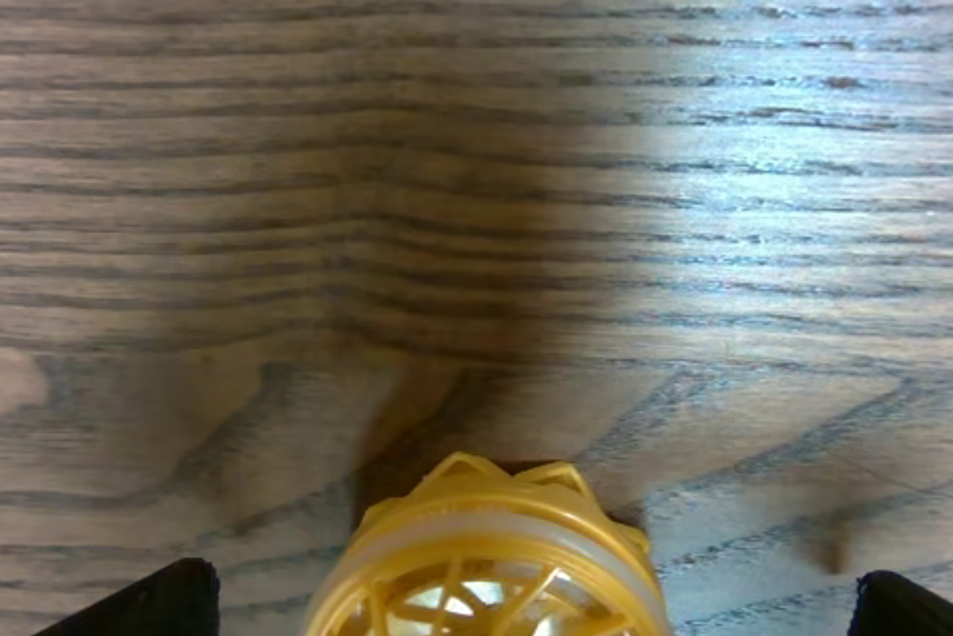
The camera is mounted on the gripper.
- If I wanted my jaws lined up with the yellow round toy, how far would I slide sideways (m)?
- 0.006 metres left
